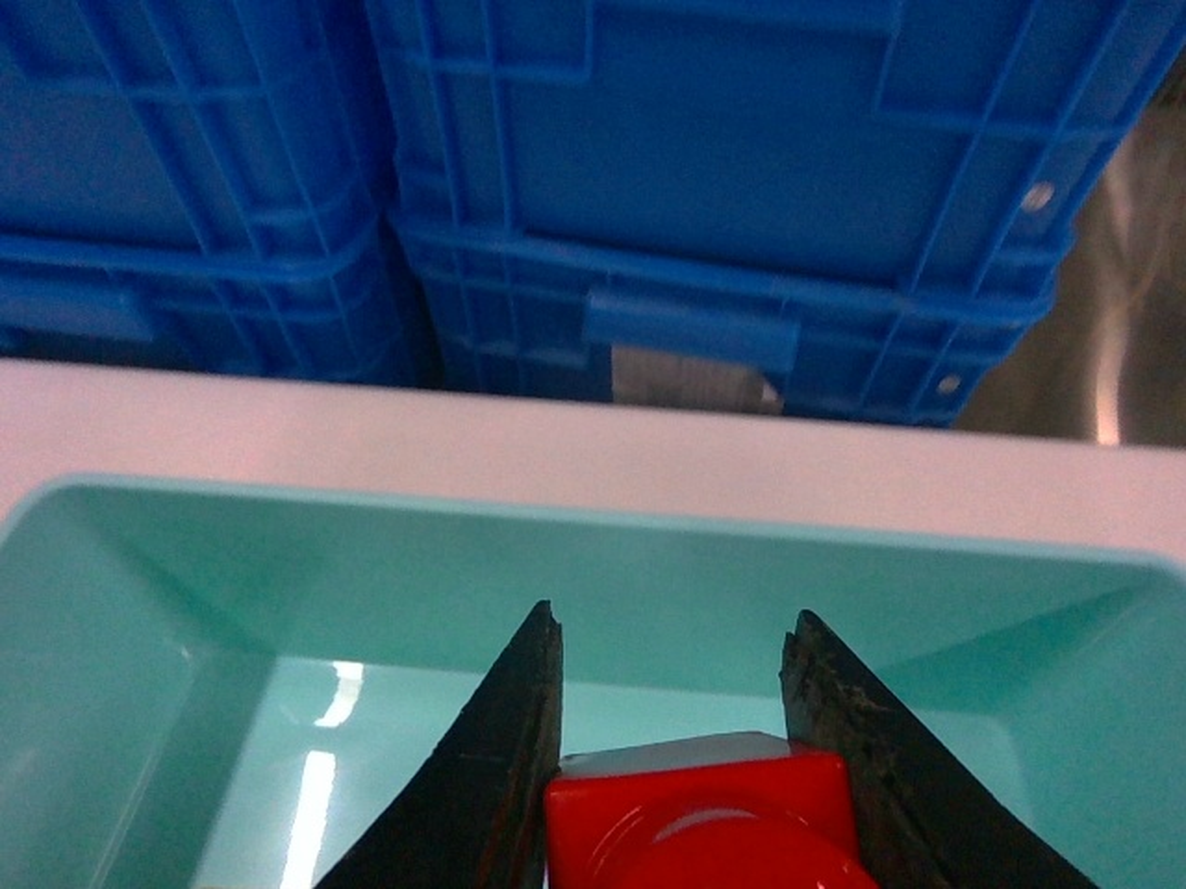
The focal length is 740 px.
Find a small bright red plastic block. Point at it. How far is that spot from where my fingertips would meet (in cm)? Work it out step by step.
Where the fingertips would meet: at (668, 630), depth ≈ 10.1 cm
Small bright red plastic block: at (747, 810), depth ≈ 7.2 cm
Forward = object depth − fingertip depth = 7.2 − 10.1 = -2.9 cm
Right of the fingertips ≈ 0.5 cm
Down from the fingertips ≈ 1.1 cm
Distance = √(forward² + right² + down²) = √((-2.9)² + 0.5² + 1.1²) = 3.1 cm
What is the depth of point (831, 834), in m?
0.079
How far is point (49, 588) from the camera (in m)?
0.204
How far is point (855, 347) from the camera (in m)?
0.357
